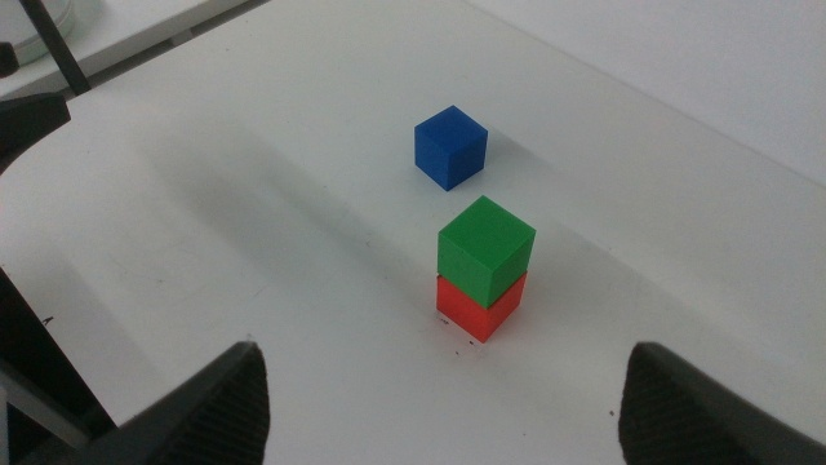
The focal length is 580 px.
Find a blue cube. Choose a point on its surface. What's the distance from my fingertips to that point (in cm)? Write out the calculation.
Where the fingertips would meet: pixel (440, 393), depth ≈ 11.9 cm
Blue cube: pixel (451, 145), depth ≈ 54.5 cm
Ahead = object depth - fingertip depth = 54.5 - 11.9 = 42.6 cm
Right of the fingertips ≈ 3.6 cm
Down from the fingertips ≈ -11.6 cm
Straight-line distance = sqrt(ahead^2 + right^2 + down^2) = sqrt(42.6^2 + 3.6^2 + (-11.6)^2) = 44.3 cm
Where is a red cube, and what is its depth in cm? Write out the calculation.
Position in the image: (478, 308)
Edges: (438, 310), (516, 307)
Size in the image = sqrt((516 - 438)^2 + (310 - 307)^2) = 78 px
True size ≈ 6.5 cm
Depth = focal length * true size / size in the image = 580 * 6.5 / 78 = 48.3 cm
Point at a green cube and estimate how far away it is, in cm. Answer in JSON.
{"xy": [487, 249], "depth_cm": 39.9}
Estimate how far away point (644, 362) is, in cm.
10.8
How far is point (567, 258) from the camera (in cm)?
53.2
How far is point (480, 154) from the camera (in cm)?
57.2
